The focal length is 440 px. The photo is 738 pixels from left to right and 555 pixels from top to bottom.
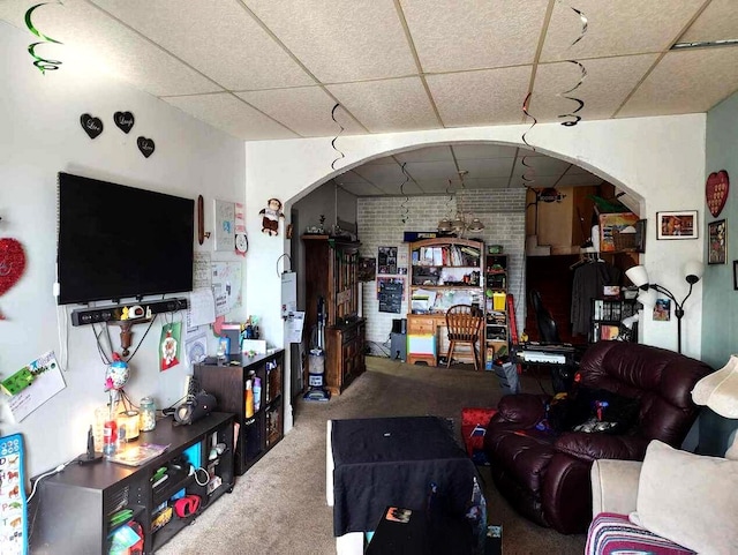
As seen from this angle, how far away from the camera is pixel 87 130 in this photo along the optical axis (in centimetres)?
231

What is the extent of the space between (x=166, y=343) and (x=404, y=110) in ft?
7.20

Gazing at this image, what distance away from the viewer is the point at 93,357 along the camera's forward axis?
7.79ft

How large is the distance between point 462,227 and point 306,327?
233 cm

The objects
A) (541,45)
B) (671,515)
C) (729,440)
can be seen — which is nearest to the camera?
(671,515)

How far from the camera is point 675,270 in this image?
3.07 meters

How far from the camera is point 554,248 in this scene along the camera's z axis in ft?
21.7

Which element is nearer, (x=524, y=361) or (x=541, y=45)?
(x=541, y=45)

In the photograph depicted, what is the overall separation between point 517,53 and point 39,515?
3097mm

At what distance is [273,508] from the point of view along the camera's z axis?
8.92 feet

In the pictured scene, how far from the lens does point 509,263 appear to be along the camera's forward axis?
663 centimetres

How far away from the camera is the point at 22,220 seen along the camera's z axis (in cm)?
199

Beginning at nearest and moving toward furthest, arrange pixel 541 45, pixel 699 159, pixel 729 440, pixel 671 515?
pixel 671 515, pixel 541 45, pixel 729 440, pixel 699 159

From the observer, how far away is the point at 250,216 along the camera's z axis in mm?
3840

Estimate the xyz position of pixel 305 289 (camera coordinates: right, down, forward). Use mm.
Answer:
(-750, 135, 5211)

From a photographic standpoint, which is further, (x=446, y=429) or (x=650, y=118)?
(x=650, y=118)

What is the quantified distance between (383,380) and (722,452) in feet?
11.8

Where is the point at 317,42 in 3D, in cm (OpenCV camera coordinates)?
(-24, -108, 204)

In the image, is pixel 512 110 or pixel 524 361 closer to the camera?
pixel 512 110

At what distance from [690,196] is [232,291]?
135 inches

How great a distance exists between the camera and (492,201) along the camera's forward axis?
6.64 metres

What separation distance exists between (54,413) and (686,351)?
383 cm

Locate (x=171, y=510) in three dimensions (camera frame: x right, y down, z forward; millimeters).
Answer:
(-1071, 1262, 2408)
